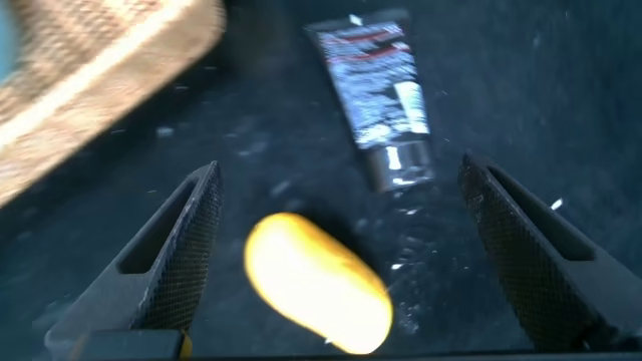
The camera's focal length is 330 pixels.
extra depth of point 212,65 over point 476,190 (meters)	0.118
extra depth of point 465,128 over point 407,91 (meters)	0.042
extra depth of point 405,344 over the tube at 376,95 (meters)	0.049
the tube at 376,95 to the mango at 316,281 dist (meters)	0.126
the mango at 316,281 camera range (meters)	0.204
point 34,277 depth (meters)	0.221
